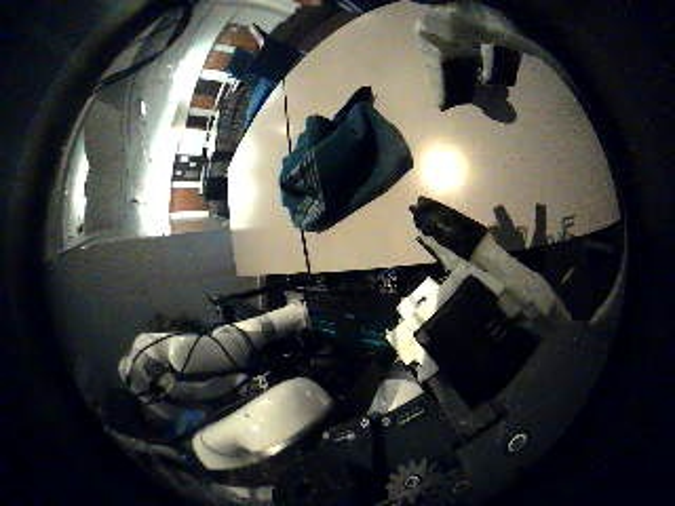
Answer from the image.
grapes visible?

No.

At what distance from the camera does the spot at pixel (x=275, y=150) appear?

51 centimeters.

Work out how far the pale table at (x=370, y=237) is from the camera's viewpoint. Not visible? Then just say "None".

30 centimeters.

